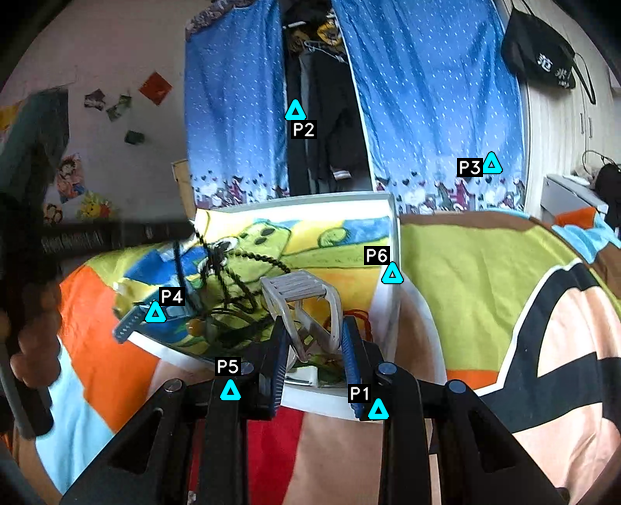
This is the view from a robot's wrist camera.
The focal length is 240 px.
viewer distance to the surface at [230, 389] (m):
0.065
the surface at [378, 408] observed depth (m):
0.064
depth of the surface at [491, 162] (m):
0.628
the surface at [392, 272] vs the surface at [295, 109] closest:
surface at [392, 272]
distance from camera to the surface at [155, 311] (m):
0.210
